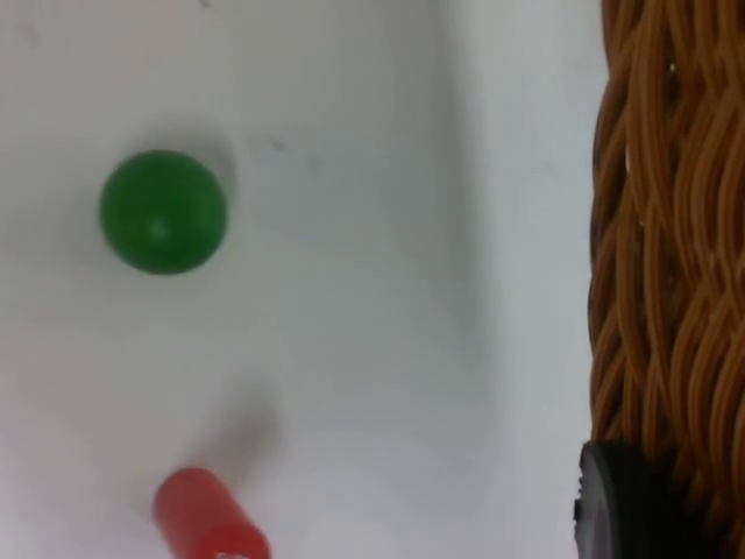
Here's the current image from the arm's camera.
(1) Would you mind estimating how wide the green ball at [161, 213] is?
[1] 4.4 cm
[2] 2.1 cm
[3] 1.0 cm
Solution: [1] 4.4 cm
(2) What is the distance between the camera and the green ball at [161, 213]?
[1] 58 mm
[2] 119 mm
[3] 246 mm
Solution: [3] 246 mm
